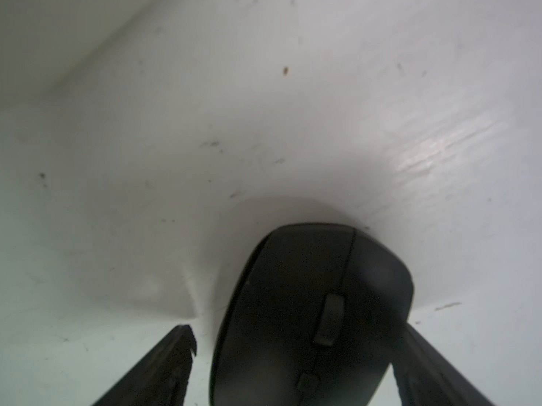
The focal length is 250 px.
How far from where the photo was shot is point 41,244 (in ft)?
0.322

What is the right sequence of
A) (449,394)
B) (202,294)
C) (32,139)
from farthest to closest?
(202,294)
(32,139)
(449,394)

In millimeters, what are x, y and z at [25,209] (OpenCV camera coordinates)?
(-82, 2, 92)

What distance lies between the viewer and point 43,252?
0.328 feet

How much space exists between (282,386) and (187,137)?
8.4 centimetres

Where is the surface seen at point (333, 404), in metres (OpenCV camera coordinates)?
(0.023, 0.068, 0.089)

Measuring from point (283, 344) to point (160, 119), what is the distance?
7.5cm

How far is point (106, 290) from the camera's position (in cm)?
10.6

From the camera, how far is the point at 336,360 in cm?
8.2

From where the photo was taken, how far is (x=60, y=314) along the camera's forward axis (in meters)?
0.115

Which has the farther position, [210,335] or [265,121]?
[210,335]

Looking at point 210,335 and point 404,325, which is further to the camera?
point 210,335

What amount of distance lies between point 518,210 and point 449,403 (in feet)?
0.190

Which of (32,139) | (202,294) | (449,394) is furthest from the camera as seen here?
(202,294)

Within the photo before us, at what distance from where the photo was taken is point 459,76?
5.7 cm

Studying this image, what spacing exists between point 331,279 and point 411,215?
0.107ft

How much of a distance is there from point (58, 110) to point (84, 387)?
139 mm

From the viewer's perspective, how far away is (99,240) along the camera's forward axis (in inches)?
3.72

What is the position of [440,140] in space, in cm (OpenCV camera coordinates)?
(4.8, -1.7, 6.5)

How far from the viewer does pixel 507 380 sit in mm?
110

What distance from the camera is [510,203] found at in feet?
0.232

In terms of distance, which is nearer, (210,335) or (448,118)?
(448,118)

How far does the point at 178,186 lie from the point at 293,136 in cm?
3.9
